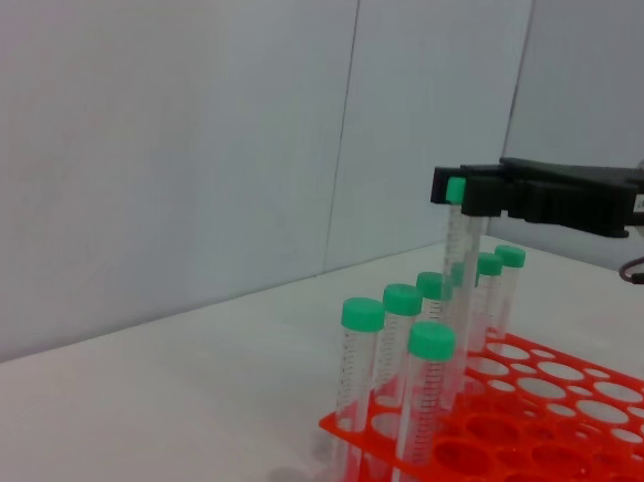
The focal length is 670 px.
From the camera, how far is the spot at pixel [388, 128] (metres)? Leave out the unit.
0.755
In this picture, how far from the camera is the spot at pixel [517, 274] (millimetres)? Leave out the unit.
475
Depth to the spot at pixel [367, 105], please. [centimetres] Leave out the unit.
71.5
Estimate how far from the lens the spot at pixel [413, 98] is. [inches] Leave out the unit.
30.5
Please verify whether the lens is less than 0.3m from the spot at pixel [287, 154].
no
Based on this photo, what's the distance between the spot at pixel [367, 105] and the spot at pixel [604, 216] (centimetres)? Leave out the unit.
43.1
